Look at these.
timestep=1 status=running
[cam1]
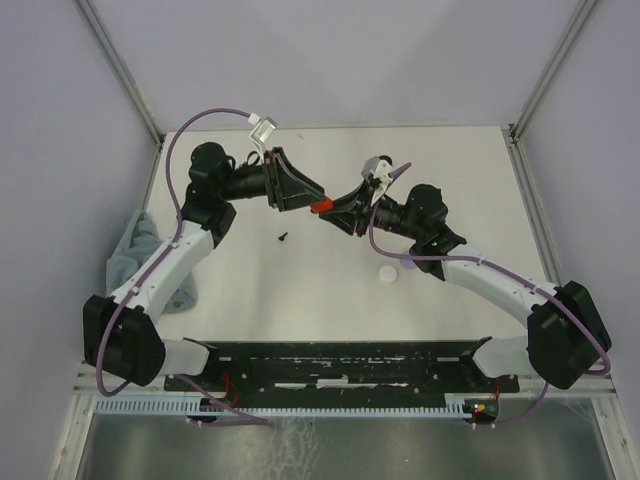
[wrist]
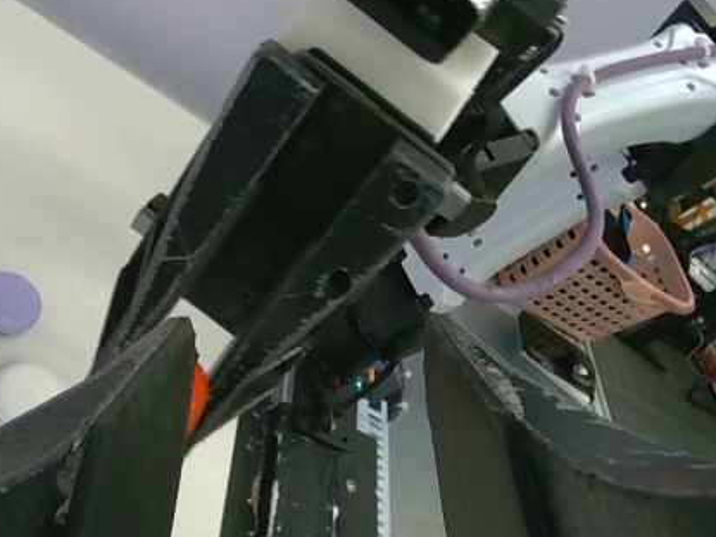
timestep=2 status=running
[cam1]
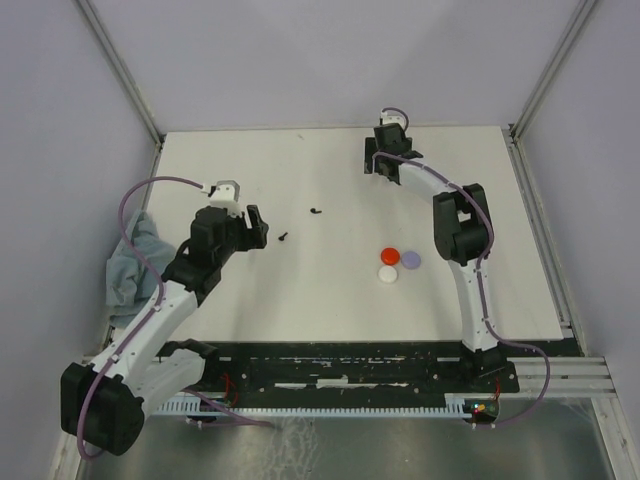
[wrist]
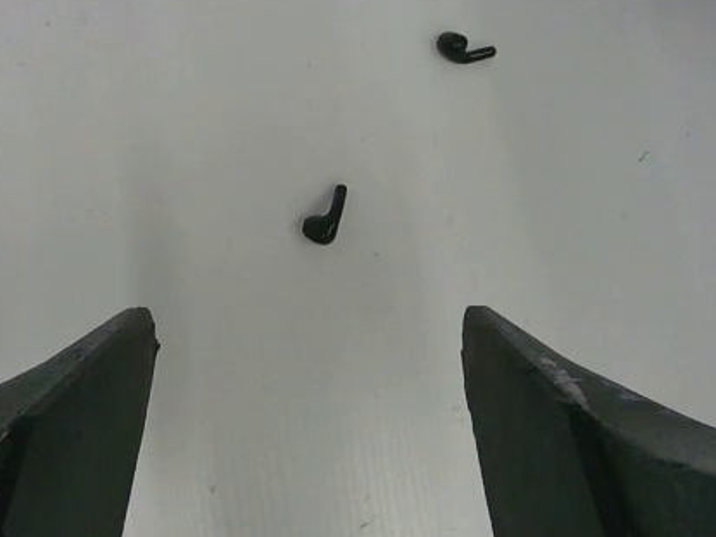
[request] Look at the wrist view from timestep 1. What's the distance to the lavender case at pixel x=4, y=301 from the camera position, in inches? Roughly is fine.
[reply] 18 in.
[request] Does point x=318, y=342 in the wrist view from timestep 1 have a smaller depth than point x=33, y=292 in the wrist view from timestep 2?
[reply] Nope.
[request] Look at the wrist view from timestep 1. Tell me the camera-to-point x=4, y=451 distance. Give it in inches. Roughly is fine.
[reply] 3 in.
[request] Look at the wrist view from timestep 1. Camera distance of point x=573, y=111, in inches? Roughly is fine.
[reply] 15 in.
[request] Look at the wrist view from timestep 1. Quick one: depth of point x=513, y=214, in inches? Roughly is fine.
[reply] 21 in.
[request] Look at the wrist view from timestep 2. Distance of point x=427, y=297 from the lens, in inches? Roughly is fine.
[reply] 13 in.
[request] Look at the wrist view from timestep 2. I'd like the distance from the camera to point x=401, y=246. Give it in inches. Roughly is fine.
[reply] 13 in.
